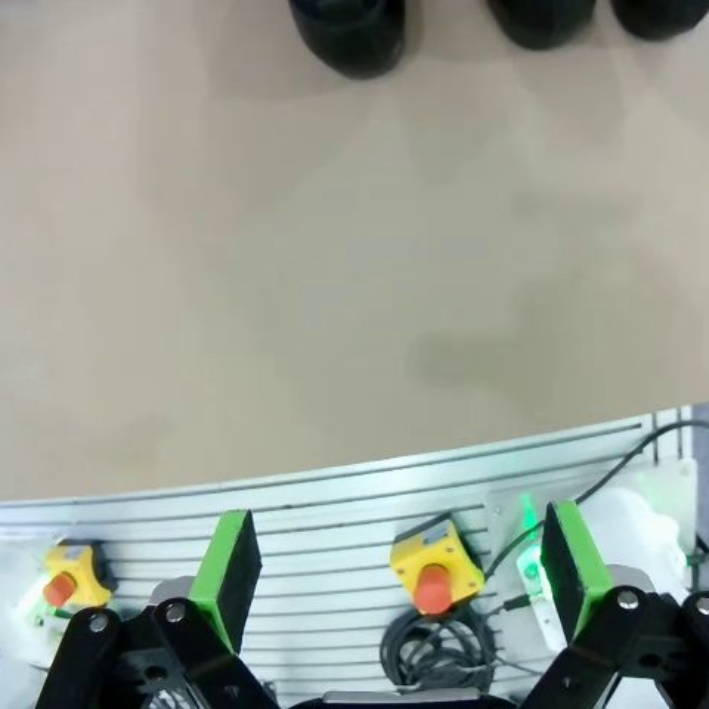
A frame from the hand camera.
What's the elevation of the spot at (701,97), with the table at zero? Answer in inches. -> It's 0.0 inches up.
